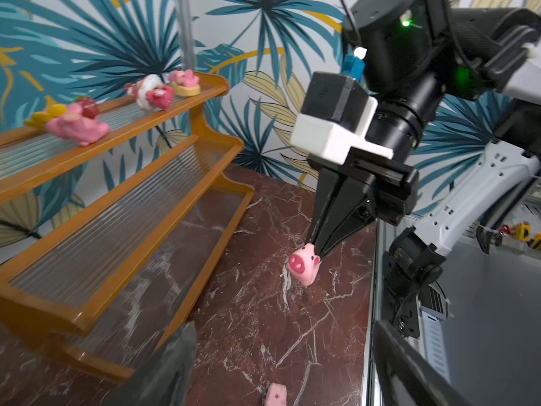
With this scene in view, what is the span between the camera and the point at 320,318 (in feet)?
1.468

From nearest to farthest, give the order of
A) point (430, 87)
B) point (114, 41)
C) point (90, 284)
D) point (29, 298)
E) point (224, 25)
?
point (430, 87), point (29, 298), point (90, 284), point (114, 41), point (224, 25)

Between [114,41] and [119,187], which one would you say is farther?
[114,41]

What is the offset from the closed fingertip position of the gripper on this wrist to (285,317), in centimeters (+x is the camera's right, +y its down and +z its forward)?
(2.4, 15.9, 34.8)

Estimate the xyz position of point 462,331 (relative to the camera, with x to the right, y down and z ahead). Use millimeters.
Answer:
(394, 246, 445)

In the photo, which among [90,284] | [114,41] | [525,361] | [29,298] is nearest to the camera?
[29,298]

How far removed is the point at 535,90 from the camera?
24.5 centimetres

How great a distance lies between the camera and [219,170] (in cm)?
52.4

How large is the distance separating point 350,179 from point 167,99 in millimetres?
319

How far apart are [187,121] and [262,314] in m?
0.721

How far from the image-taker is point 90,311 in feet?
0.869

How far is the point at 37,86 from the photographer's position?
475 mm

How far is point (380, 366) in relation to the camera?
84 millimetres

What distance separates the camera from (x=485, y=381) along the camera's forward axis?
378 millimetres

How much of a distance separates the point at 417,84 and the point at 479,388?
48.8 centimetres

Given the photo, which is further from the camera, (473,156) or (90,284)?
(473,156)

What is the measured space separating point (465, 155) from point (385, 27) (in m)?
0.622

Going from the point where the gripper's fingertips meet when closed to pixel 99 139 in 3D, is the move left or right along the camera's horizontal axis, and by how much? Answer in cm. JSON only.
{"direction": "left", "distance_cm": 20.7}

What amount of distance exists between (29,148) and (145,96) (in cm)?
14.9

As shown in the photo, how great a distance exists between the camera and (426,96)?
0.207m

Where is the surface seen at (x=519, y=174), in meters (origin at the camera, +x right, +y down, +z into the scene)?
(0.393, -0.043, 0.334)

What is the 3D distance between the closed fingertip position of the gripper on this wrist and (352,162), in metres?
0.153

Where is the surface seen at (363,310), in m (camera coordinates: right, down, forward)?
(0.197, 0.211, 0.468)

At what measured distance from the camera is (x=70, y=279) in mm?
298

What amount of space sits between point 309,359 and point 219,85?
22.44 inches

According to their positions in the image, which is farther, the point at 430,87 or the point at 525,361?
the point at 525,361

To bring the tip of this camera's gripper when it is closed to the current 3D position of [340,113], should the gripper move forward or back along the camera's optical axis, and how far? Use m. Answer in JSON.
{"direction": "forward", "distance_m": 0.035}
